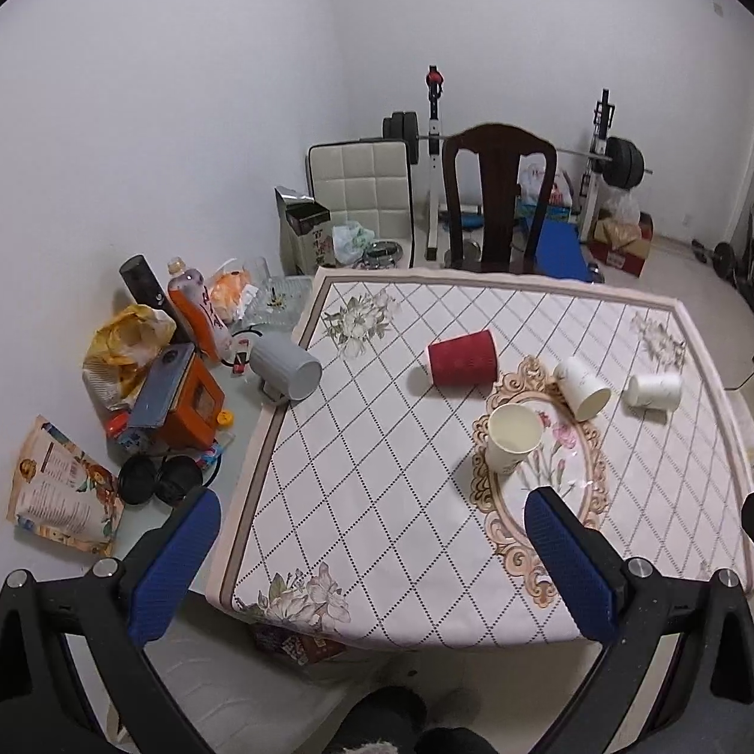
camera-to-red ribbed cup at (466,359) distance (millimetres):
534
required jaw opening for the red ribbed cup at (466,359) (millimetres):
100
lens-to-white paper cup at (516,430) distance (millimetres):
441
